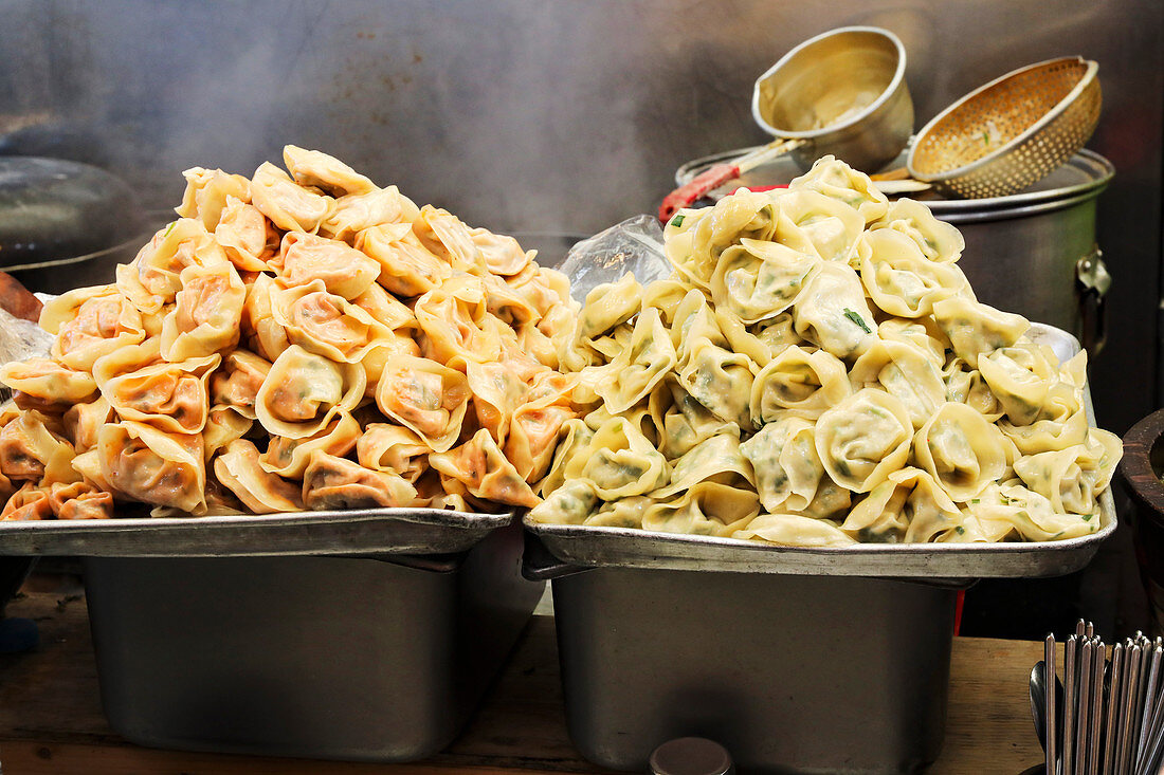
How far back is the metal bowl at [839, 98] relative to point [1029, 483], as seen by the camera?
Estimated 0.70 m.
How far off is the stainless steel container at [304, 647] from the round metal lid at [1042, 191]?
roughly 0.92 m
What's the depth of the metal pot at [1011, 240] in this frame?
Approximately 1.56 m.
distance camera point [333, 76]
Approximately 1.91 m.
Looking at this photo, what's the depth of the gold colored strainer at [1010, 129]?
About 1.70 m.
